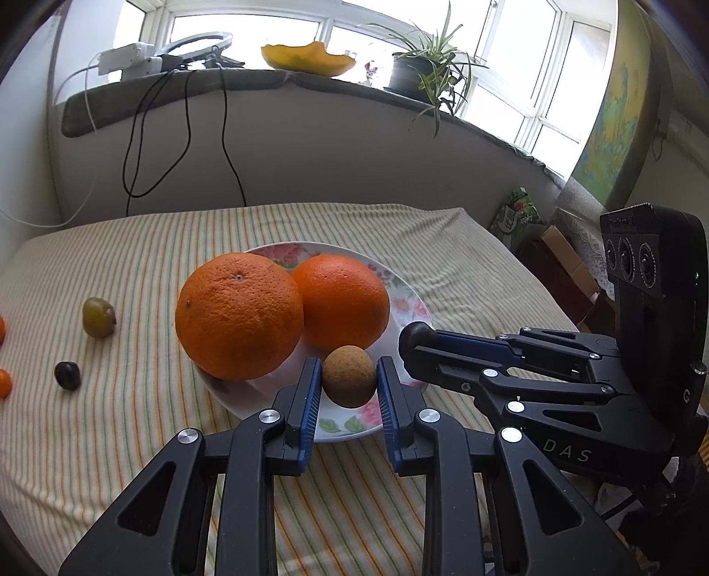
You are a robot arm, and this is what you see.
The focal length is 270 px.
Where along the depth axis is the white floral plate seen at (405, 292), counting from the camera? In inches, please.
It's about 9.1 in away.
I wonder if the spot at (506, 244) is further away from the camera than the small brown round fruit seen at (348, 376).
yes
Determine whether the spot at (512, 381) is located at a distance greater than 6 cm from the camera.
yes
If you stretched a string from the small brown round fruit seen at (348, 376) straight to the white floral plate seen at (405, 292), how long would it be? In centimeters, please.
Somewhere around 13.5 cm.
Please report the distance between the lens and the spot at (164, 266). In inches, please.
8.9 in.
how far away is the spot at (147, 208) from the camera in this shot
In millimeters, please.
I'd say 364 mm.
